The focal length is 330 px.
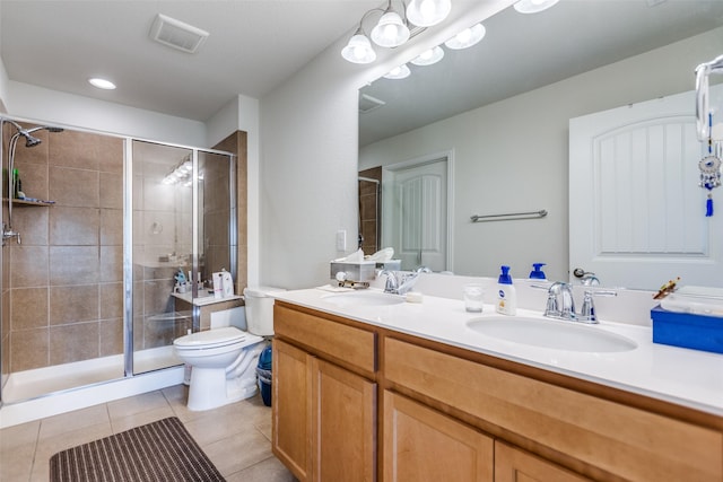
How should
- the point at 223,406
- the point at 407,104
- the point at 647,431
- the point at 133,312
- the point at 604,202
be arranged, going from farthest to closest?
1. the point at 133,312
2. the point at 223,406
3. the point at 407,104
4. the point at 604,202
5. the point at 647,431

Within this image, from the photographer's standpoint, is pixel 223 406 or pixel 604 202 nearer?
pixel 604 202

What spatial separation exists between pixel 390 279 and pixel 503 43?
3.73 feet

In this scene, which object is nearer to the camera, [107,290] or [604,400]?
[604,400]

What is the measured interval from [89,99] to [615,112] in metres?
3.77

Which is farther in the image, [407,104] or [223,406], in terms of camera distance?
[223,406]

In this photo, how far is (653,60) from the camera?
1003mm

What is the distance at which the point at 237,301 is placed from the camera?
2.82m

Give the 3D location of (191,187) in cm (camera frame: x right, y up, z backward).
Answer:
(-146, 46, -286)

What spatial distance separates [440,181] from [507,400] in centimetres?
107

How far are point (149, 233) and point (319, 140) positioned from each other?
1.68 m

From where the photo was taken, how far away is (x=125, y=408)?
2254 millimetres

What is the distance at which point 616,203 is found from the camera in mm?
1065

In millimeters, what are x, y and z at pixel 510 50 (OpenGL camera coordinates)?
(607, 780, -1360)

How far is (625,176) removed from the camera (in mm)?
1055

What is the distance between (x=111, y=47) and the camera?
7.13 feet

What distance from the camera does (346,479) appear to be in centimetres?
116

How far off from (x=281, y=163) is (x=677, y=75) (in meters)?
2.29

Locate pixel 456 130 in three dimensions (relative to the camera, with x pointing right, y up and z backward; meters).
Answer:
(0.44, 0.51, -1.53)

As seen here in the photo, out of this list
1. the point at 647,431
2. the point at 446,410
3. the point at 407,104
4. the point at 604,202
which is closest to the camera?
the point at 647,431

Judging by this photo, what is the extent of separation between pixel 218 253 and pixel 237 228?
29 centimetres

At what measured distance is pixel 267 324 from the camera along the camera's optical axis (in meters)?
2.50

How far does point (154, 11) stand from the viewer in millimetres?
1857
